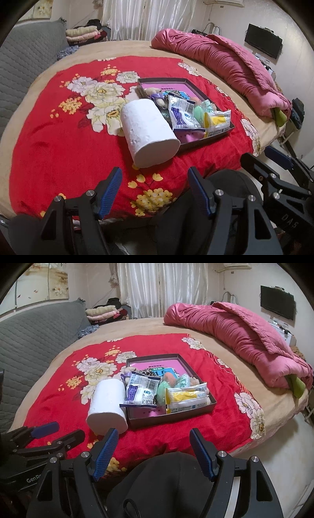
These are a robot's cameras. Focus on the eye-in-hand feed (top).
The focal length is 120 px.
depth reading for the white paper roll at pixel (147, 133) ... 8 inches.
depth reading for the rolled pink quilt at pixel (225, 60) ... 24 inches.
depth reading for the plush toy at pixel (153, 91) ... 12 inches.
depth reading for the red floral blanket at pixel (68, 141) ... 9 inches.
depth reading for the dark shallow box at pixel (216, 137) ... 11 inches.
